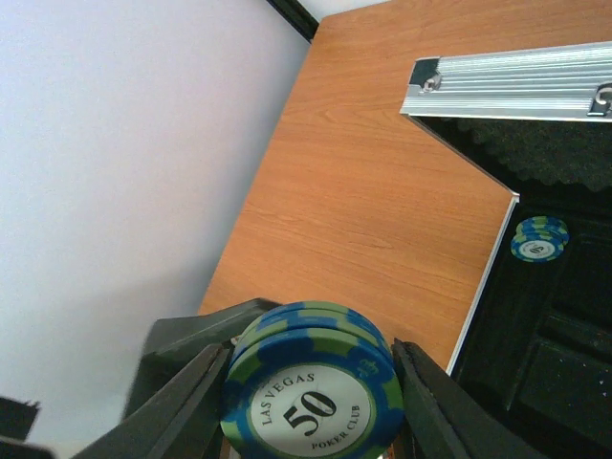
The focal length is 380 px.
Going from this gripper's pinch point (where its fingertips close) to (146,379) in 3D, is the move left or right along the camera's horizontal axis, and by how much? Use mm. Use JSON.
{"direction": "left", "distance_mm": 76}

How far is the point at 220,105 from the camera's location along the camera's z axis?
26.41 inches

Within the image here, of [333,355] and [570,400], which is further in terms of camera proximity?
[570,400]

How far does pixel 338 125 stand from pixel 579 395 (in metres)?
0.44

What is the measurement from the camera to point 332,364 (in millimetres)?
75

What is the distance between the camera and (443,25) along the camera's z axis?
50.6cm

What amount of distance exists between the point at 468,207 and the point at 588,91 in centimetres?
27.4

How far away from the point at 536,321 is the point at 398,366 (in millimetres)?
298

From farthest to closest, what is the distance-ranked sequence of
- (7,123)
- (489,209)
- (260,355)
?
1. (7,123)
2. (489,209)
3. (260,355)

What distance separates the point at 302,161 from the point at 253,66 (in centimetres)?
23.2

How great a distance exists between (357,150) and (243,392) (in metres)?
0.49

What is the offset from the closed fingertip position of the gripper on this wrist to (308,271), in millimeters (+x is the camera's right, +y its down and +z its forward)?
(1, 26, 434)

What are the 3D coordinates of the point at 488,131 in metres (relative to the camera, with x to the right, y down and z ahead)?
(0.119, -0.064, 0.244)

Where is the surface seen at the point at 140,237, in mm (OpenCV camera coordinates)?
(-280, 15, 628)

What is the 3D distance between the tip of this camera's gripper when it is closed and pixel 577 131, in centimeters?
20.4

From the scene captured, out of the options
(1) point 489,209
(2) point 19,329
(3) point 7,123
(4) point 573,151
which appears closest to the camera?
(4) point 573,151

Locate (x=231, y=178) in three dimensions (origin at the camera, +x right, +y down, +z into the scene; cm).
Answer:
(-14.3, -9.7, 72.0)

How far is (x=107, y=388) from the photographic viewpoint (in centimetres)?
65.0

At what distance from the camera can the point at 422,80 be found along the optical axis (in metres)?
0.20

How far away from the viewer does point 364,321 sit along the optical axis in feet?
0.28

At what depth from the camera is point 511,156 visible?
27.8cm

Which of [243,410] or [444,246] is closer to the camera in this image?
[243,410]

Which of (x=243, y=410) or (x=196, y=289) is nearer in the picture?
(x=243, y=410)

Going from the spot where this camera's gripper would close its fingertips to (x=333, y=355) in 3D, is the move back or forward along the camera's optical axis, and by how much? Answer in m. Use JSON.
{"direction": "back", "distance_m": 0.021}

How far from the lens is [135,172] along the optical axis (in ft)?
1.97

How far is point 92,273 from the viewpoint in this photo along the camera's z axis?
59.1 centimetres

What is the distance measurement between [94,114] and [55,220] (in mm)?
165
